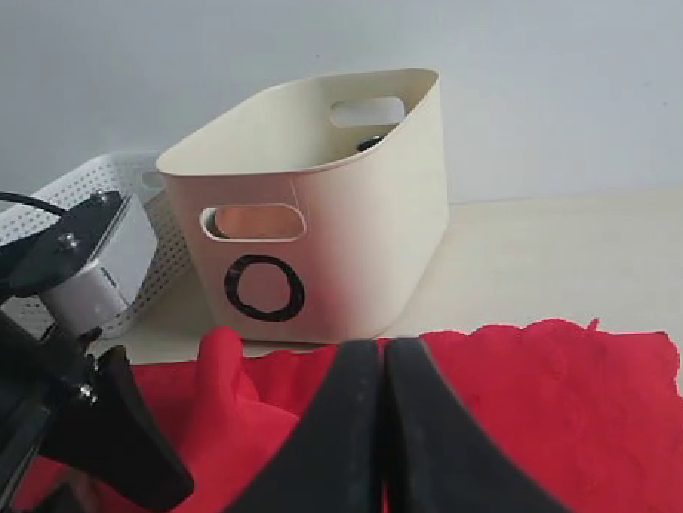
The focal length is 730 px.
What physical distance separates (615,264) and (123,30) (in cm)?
50.1

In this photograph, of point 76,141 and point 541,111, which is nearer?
point 541,111

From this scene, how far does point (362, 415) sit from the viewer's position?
9.3cm

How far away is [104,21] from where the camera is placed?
70.6 cm

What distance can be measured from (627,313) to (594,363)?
0.309 ft

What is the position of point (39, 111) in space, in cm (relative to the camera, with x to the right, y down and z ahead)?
(-31.9, -15.4, 78.1)

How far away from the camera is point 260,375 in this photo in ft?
1.587

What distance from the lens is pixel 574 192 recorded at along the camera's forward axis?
66.8 cm

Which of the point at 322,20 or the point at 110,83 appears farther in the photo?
the point at 110,83

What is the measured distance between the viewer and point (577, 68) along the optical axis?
2.006 ft

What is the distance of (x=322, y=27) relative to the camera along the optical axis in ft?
2.138

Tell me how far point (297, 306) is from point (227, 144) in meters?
0.172

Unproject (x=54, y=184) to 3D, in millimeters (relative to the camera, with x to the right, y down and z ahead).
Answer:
(-277, -70, 717)

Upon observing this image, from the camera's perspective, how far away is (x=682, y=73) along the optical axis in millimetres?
592

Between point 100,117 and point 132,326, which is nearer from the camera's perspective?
point 132,326

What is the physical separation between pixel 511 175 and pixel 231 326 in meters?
0.299

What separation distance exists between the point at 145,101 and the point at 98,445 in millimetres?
525

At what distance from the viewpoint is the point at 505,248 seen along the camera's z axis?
599 mm

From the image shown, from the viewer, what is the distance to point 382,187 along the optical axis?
0.481m

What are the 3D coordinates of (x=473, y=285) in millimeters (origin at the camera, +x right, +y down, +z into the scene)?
(101, 22, 557)

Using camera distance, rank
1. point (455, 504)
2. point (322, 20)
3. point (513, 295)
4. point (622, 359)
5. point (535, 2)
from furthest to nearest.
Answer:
point (322, 20) → point (535, 2) → point (513, 295) → point (622, 359) → point (455, 504)

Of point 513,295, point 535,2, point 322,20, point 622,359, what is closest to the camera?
point 622,359

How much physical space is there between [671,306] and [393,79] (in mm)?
304
